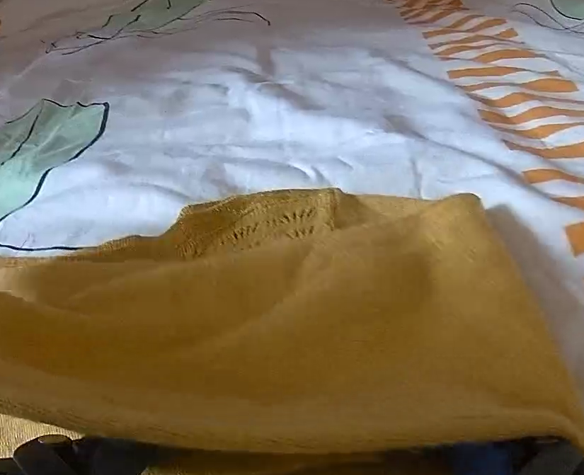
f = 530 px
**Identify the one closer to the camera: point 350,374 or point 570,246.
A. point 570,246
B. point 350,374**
B

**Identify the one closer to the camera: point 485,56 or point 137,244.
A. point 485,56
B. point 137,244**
B

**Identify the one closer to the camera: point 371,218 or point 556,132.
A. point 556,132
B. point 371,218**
B

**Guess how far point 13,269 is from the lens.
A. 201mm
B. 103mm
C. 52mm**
A

